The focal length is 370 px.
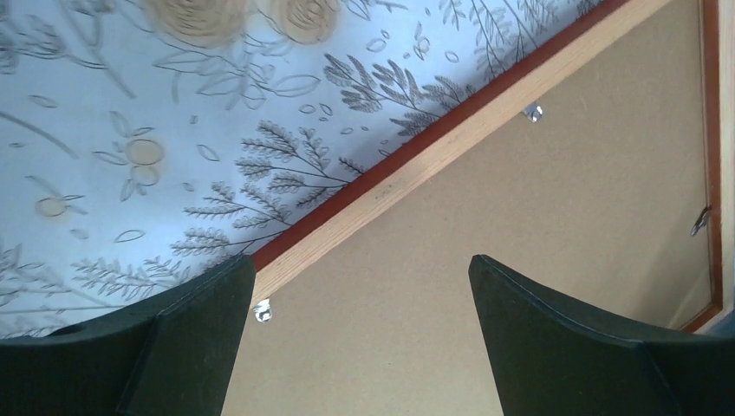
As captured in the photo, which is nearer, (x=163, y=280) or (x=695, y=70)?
(x=163, y=280)

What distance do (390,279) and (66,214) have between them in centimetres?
15.5

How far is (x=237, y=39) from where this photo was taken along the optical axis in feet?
0.483

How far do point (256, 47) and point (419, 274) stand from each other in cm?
14.5

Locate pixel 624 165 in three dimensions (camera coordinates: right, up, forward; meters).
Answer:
(0.173, 0.031, 0.250)

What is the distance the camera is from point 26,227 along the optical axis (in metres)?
0.148

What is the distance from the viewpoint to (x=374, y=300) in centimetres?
21.8

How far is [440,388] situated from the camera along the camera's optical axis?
0.899 feet

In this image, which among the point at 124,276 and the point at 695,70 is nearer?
the point at 124,276

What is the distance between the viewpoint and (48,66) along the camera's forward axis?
131mm

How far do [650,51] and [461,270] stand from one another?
0.172m

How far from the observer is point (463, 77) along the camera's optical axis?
186mm

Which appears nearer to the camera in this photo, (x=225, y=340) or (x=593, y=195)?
(x=225, y=340)

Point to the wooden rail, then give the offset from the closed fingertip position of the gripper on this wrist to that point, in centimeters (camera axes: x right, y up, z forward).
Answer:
[451, 139], offset (4.2, 5.3, 3.0)

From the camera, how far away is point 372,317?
0.223 m

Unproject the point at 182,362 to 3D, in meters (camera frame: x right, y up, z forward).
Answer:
(-0.045, -0.037, 0.090)

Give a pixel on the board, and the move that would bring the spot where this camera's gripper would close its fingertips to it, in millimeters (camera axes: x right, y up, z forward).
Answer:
(563, 217), offset (132, 15, 98)

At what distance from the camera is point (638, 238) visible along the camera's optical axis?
0.287 meters

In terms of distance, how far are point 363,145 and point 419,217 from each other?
51mm
